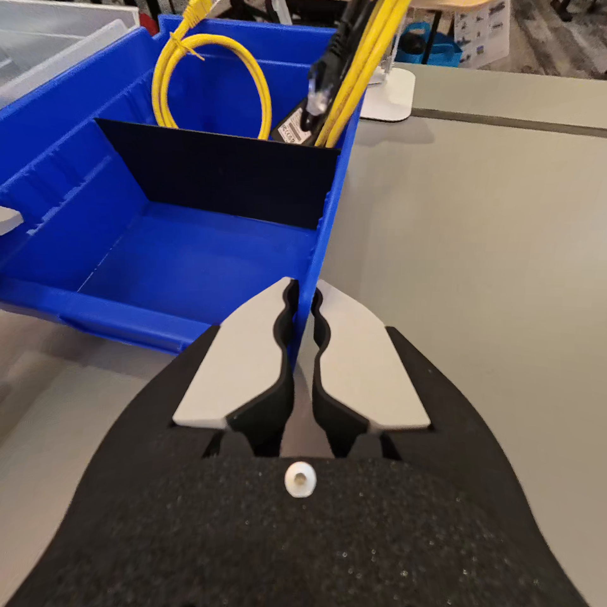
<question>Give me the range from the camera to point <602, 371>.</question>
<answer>The camera is 180 mm from point <602, 371>.</answer>
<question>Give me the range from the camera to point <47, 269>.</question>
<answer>The camera is 188 mm from point <47, 269>.</answer>
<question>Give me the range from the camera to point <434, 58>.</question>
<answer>The camera is 1460 mm from point <434, 58>.</answer>
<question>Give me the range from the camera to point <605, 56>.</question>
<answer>The camera is 2109 mm from point <605, 56>.</answer>
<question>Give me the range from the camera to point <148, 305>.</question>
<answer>The camera is 206 mm from point <148, 305>.</answer>
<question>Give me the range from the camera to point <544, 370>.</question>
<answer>The camera is 181 mm from point <544, 370>.</answer>
